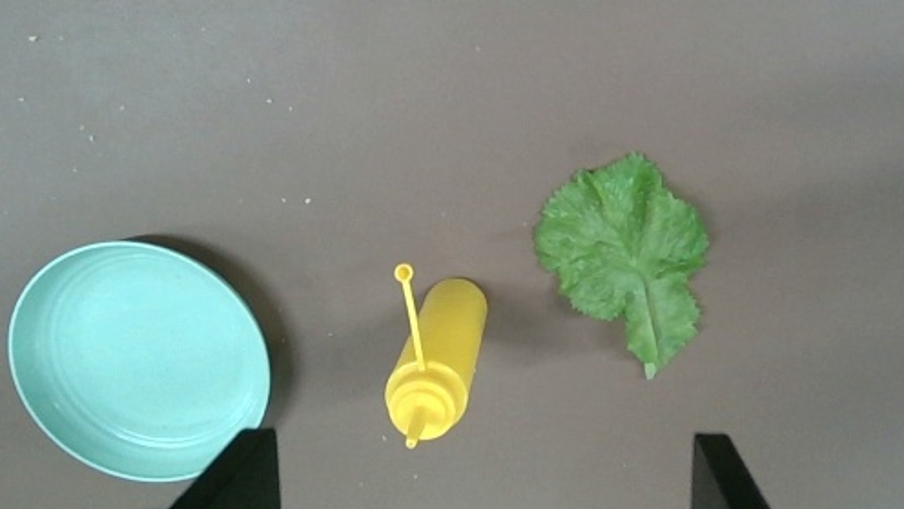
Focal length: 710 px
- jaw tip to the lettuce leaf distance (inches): 14.1
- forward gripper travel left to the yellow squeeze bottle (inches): 8.7
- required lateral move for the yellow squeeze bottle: left
